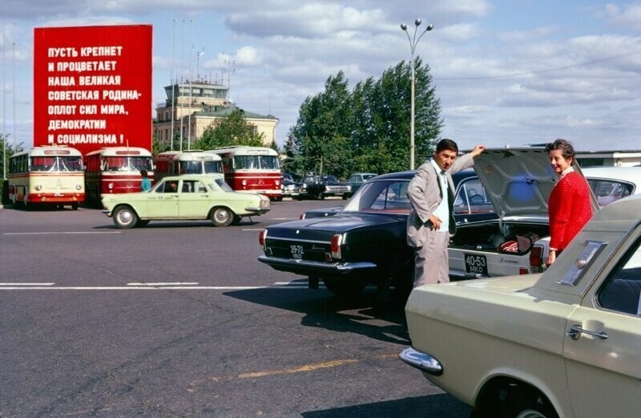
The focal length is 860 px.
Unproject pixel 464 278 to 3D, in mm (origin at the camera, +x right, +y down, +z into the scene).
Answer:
(1438, 697, 8547)

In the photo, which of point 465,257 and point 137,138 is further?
point 137,138

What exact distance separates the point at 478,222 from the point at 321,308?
83.3 inches

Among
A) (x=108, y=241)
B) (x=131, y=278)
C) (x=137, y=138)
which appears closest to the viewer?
(x=131, y=278)

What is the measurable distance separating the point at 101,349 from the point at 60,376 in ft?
3.42

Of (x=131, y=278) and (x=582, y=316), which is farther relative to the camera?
(x=131, y=278)

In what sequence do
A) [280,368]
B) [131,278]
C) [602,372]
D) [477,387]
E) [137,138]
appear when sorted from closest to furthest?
[602,372] → [477,387] → [280,368] → [131,278] → [137,138]

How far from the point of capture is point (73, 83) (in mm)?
44094

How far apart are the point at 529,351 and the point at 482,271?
4.44 metres

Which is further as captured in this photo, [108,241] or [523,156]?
[108,241]

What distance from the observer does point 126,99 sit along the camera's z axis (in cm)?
4394

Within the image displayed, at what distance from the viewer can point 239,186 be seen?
138 ft

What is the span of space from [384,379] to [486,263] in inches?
82.5

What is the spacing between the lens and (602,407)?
11.5 ft

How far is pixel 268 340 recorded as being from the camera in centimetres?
825

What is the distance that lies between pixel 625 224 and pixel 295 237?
246 inches

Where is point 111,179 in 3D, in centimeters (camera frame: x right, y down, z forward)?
(-916, -130, 3753)

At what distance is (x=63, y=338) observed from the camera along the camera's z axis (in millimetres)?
8320

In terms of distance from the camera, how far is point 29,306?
1032 cm

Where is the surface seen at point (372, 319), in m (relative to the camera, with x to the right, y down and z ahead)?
(0.58, 1.21, 9.38)

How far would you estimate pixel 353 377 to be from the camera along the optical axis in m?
6.75

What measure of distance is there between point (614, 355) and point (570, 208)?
3.80 m

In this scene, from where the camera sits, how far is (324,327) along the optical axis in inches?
351
